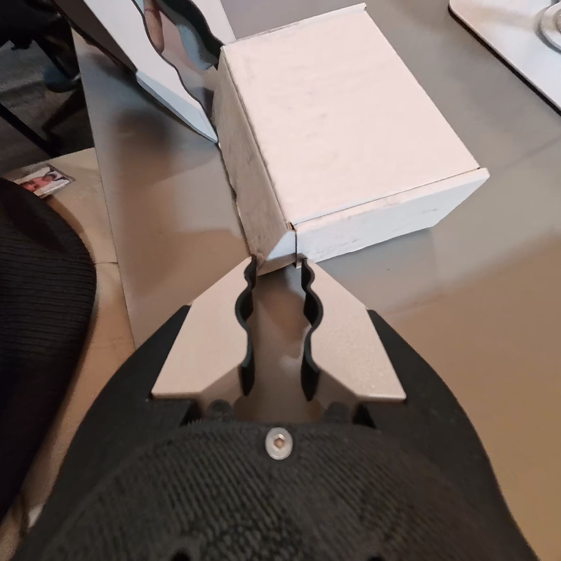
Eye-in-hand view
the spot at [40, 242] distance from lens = 221 millimetres
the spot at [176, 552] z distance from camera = 37 millimetres
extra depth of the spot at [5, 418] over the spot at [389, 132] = 49 millimetres
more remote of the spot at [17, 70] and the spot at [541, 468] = The spot at [17, 70]
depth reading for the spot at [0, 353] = 182 millimetres
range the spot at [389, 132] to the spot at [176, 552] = 175 millimetres
